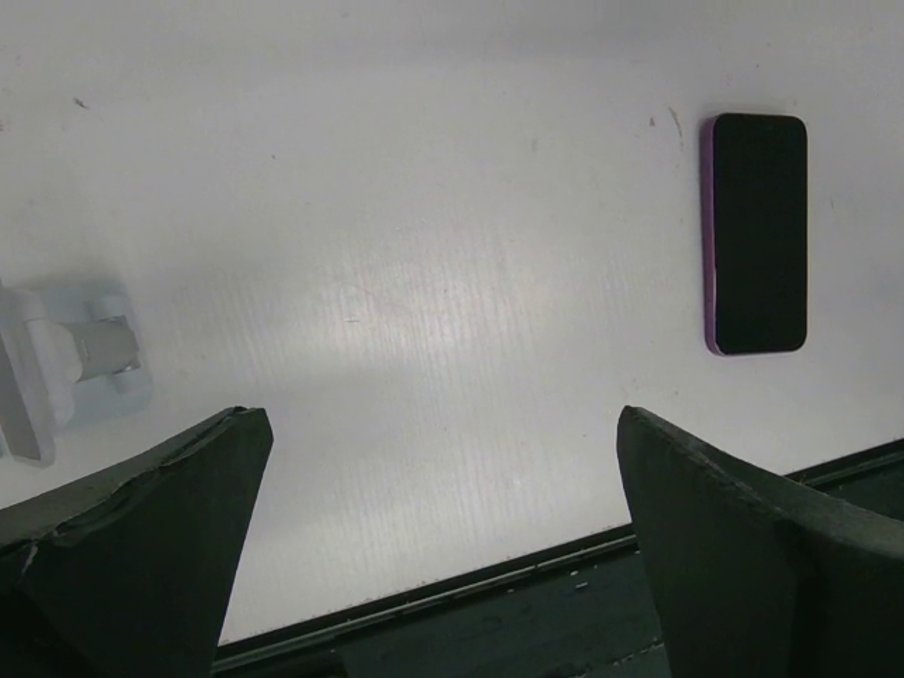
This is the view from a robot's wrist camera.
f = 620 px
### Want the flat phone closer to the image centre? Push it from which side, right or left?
right

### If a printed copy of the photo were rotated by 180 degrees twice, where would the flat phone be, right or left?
right

